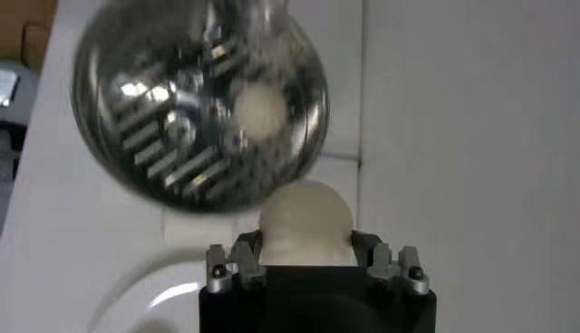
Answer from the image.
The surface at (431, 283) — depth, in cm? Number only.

42.6

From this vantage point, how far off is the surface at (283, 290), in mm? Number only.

145

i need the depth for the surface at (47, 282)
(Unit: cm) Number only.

45.2

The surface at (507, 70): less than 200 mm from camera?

no

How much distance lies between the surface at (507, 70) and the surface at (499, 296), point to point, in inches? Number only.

10.7

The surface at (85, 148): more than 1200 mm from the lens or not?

no

